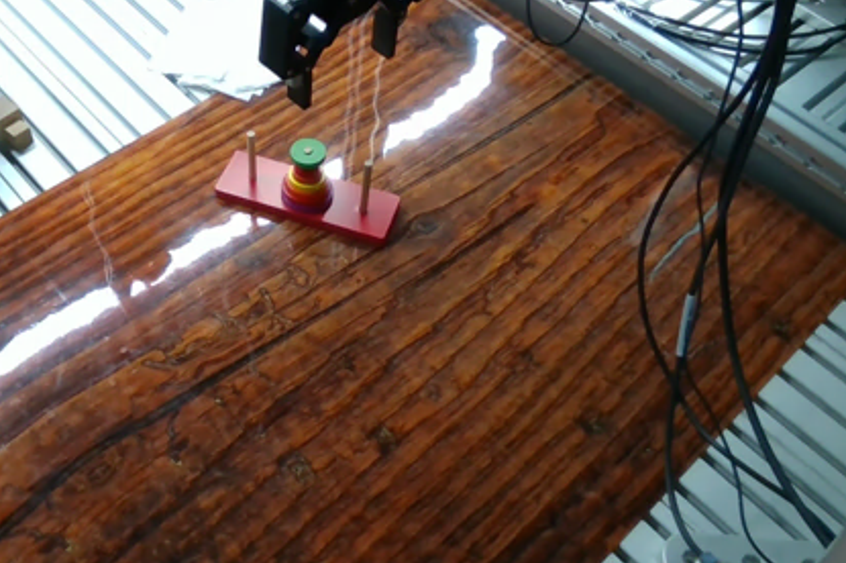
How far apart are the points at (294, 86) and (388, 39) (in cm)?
9.8
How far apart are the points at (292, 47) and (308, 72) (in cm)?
3.7
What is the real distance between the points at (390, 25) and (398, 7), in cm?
2.2
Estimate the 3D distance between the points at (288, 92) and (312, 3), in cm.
8.1
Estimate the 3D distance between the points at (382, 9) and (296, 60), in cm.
9.9
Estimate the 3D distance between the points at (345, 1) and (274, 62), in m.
0.066
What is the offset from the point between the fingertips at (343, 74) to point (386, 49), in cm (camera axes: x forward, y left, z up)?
1.2, -3.5, 2.2
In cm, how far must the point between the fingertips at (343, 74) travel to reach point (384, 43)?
4.3
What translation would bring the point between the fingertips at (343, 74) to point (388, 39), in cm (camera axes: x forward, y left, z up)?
0.3, -3.6, 2.8
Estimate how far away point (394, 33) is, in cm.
73.8
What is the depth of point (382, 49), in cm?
76.0
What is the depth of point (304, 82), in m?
0.700
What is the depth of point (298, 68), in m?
0.683
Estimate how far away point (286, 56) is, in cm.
66.1
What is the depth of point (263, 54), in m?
0.675
